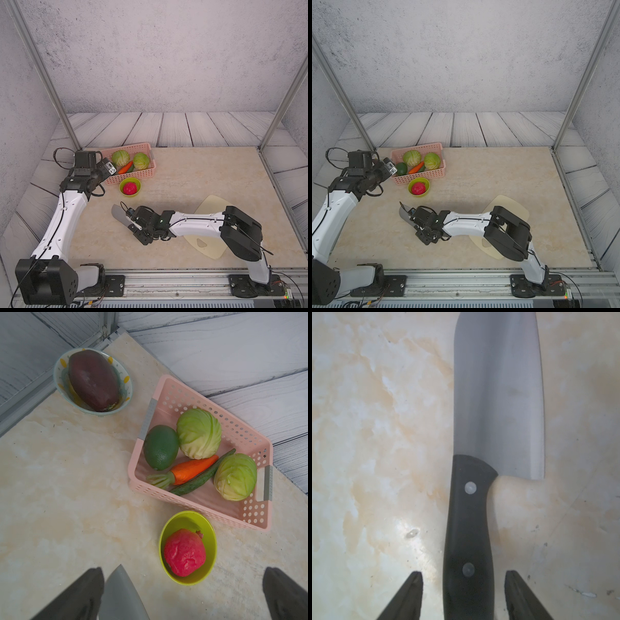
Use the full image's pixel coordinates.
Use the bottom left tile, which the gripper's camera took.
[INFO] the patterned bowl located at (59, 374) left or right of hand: left
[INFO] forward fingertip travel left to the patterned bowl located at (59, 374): 0.245 metres
